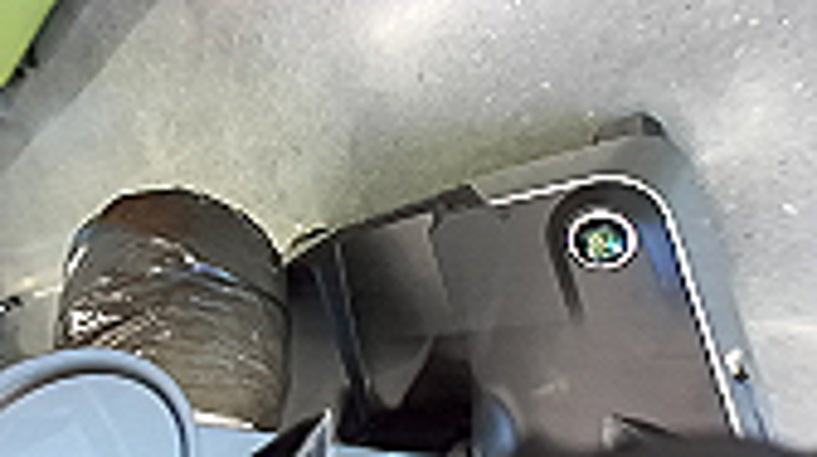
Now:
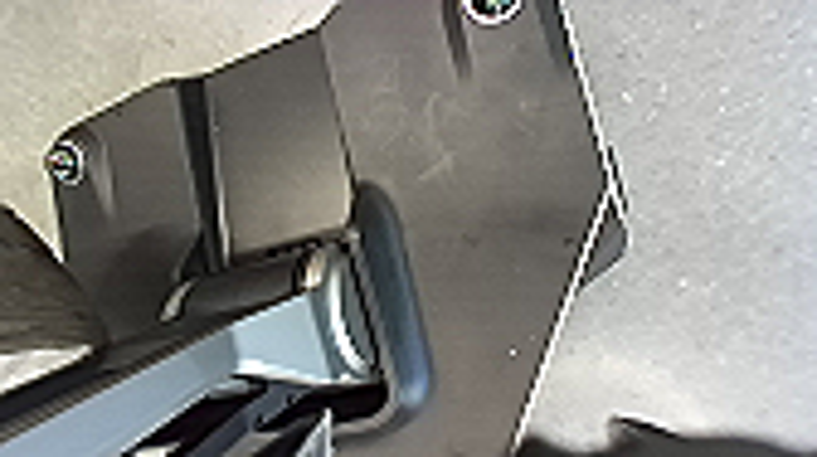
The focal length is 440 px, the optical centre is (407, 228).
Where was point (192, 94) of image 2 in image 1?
[328, 264]
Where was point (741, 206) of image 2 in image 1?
out of view
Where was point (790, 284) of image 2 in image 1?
out of view
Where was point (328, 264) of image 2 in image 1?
out of view
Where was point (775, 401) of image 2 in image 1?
out of view
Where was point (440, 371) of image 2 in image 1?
out of view
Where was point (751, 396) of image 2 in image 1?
out of view
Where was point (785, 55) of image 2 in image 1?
out of view
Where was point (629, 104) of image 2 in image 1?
[788, 219]
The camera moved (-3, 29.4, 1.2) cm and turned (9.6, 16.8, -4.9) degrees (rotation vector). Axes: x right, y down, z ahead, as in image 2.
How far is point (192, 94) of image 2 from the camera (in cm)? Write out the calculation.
Same point in image 1: (328, 264)
Lens distortion: small
With the camera's turn undone = (328, 264) rotated by (-9.6, -16.8, 4.9) degrees = (171, 335)
Parallax in y = 335 - 94 = 241 px
Pixels from centre = 335 - 228 = 107 px
Depth = (focal length * move down - pixels from centre * move ahead) / parallax = (440 * 29.4 - 107 * 1.2) / 241 = (12936 - 128.4) / 241 = 12807.6 / 241 = 53.1 cm
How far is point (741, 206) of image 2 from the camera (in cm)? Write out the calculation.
Same point in image 1: out of view, so can't triangulate
Depth by eye ≈ 59.5 cm
